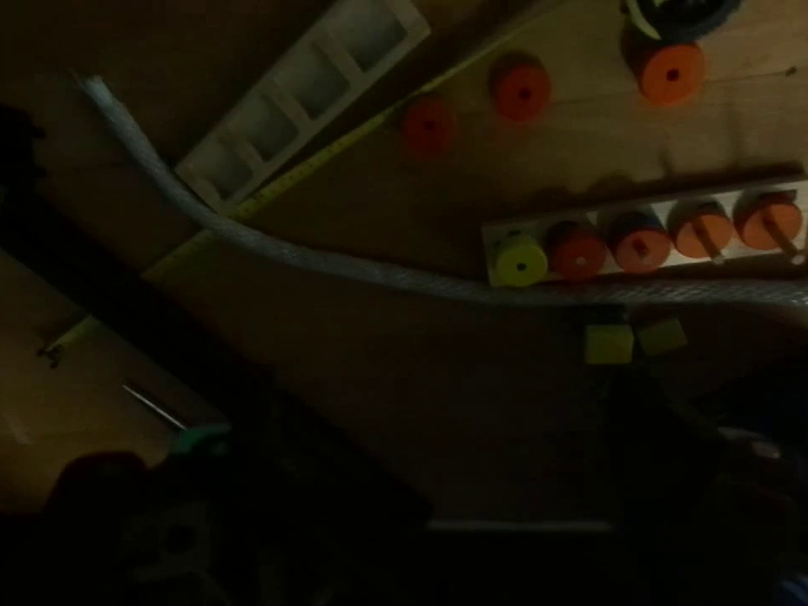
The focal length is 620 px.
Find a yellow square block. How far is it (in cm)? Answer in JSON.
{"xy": [609, 337], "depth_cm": 48.0}
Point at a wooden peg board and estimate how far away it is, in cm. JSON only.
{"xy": [669, 207], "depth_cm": 43.6}
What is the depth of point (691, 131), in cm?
41.6
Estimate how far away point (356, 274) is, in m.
0.515
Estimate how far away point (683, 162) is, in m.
0.428
